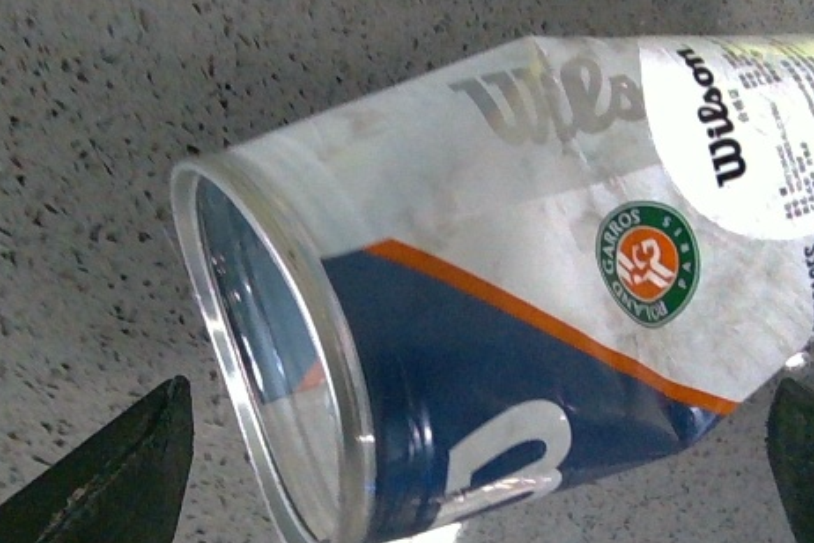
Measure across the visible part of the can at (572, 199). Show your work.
Real size ≈ 9.1 cm
Opposite edges: (519, 40), (660, 458)
Size in the image = sqrt((660 - 519)^2 + (458 - 40)^2) = 441 px
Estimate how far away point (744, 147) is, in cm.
15.5
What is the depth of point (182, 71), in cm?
15.7
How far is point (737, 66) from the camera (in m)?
0.164
